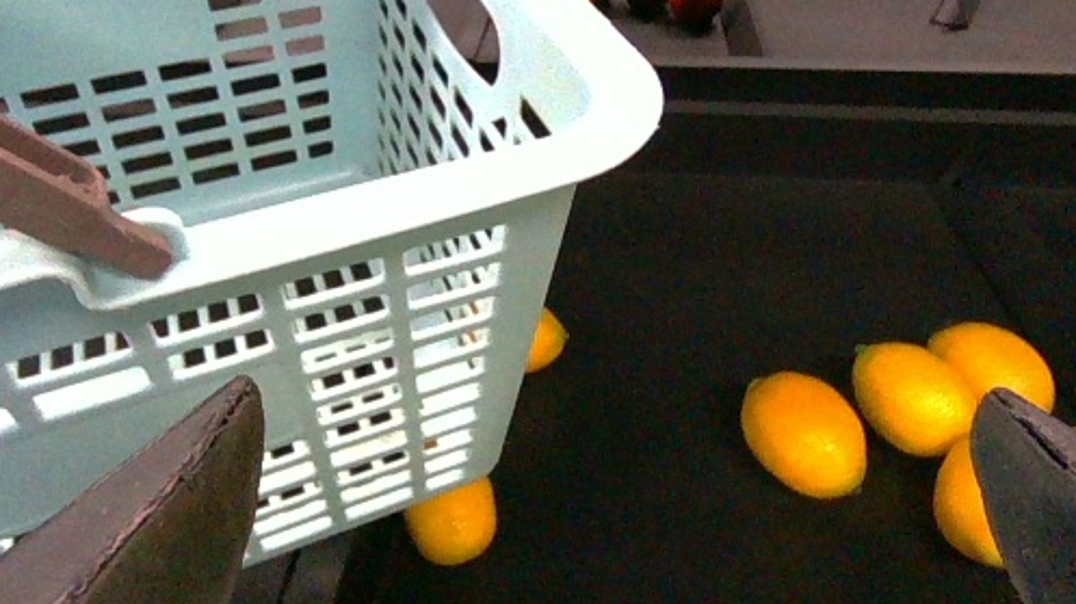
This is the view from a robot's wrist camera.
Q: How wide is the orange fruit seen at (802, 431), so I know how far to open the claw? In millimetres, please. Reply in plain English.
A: The width of the orange fruit seen at (802, 431) is 92 mm.
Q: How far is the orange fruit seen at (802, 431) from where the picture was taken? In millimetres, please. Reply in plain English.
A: Measured from the camera, the orange fruit seen at (802, 431) is 533 mm away.
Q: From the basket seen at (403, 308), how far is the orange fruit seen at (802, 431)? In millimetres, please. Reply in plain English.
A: The basket seen at (403, 308) and the orange fruit seen at (802, 431) are 380 mm apart.
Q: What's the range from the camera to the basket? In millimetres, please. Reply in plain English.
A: The range from the camera to the basket is 226 mm.
